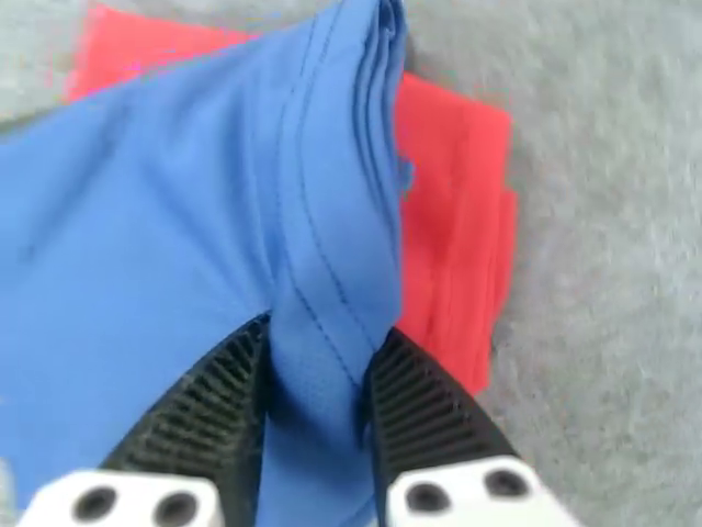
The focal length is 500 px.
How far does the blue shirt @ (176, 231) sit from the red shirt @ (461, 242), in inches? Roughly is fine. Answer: 4 inches
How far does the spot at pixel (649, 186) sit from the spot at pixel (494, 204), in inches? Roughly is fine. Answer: 3 inches
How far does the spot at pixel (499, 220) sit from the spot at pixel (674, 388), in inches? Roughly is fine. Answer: 5 inches
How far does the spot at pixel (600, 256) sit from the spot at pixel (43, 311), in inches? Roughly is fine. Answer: 9 inches
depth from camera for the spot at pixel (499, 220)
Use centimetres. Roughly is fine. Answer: 19 centimetres
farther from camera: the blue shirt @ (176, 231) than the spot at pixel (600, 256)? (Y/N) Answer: N
